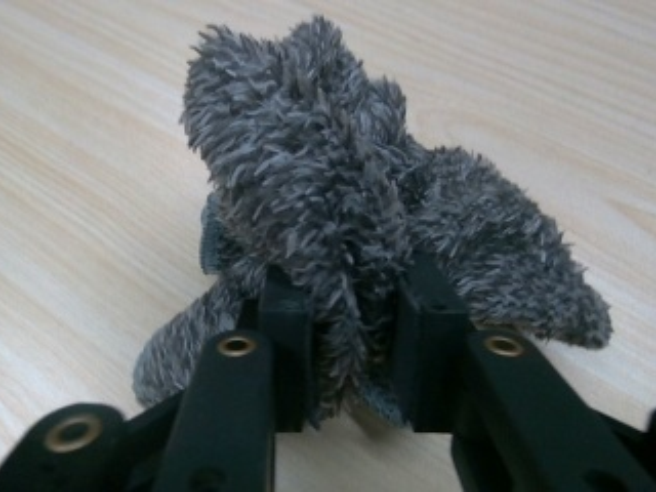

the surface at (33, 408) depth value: 13.2cm
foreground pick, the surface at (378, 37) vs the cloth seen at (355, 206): the cloth seen at (355, 206)
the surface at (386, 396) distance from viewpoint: 9.6cm
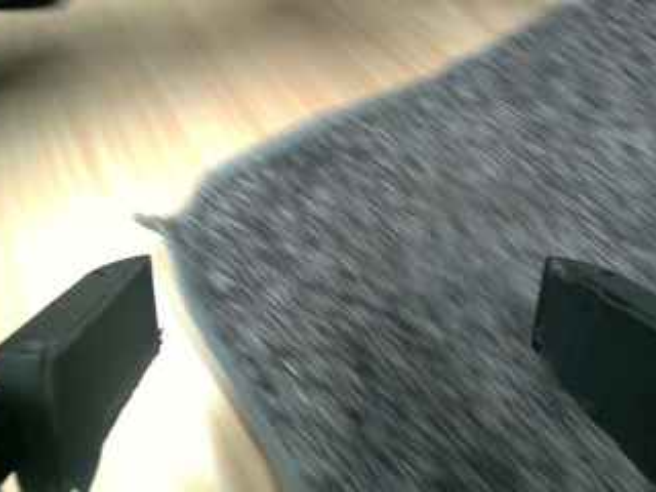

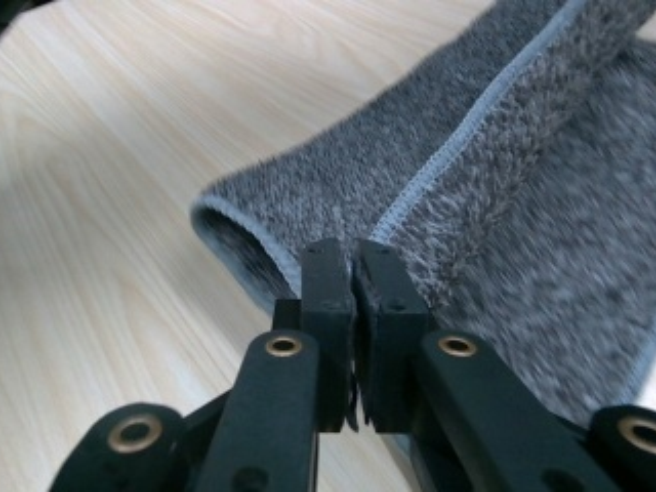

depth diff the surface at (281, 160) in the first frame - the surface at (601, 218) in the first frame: -9.6cm
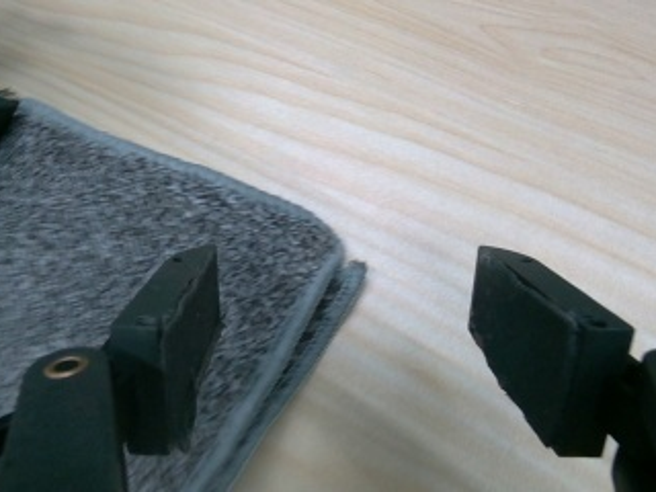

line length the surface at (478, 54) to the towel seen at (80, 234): 16.4cm
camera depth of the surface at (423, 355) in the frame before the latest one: 7.1cm
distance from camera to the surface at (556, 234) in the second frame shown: 14.9cm
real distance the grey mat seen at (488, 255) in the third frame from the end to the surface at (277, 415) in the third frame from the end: 8.2cm
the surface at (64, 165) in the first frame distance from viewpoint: 17.5cm
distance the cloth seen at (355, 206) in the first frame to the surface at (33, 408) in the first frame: 12.3cm
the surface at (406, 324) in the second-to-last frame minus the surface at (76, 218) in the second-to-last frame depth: -13.3cm
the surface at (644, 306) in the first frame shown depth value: 15.7cm
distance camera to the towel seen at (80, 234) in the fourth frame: 14.5cm
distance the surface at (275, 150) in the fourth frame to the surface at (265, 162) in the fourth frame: 0.6cm
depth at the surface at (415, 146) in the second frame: 16.8cm
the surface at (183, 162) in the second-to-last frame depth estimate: 22.8cm
